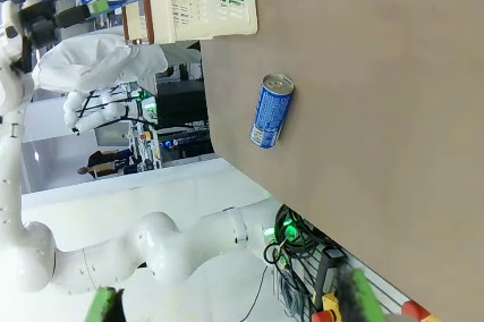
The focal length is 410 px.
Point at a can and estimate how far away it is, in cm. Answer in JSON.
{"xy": [276, 93], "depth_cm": 62.8}
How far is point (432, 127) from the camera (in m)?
0.385
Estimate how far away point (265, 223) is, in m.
1.039
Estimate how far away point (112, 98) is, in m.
3.065
